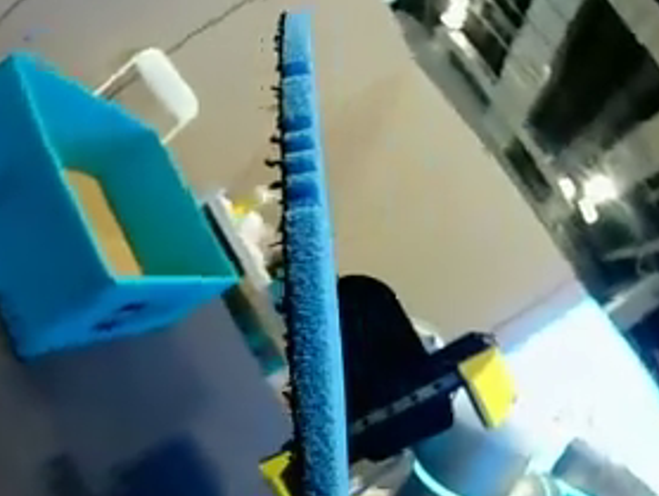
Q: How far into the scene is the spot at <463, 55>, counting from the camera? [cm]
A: 641.9 cm
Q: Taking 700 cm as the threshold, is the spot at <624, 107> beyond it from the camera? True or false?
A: False
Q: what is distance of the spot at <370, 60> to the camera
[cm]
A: 269.5 cm
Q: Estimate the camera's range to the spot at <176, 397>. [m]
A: 0.655 m
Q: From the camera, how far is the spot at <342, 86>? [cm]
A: 275.2 cm
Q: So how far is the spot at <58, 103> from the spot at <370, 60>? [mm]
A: 2376 mm
